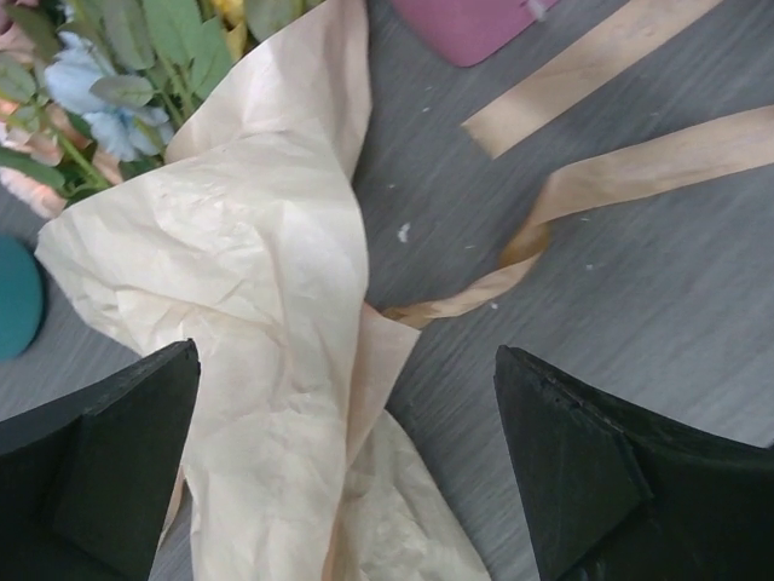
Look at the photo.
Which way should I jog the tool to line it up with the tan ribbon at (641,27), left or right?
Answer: Hmm, right.
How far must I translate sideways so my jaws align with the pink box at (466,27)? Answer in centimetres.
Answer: About 5.8 cm to the right, I think.
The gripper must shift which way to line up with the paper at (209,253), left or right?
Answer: Should be left.
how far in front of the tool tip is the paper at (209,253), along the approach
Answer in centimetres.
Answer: That'd be 5.2 cm.
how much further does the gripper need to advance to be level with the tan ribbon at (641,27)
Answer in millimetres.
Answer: Still 170 mm.
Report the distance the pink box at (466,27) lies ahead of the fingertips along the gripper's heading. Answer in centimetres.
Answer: Around 17.5 cm forward.
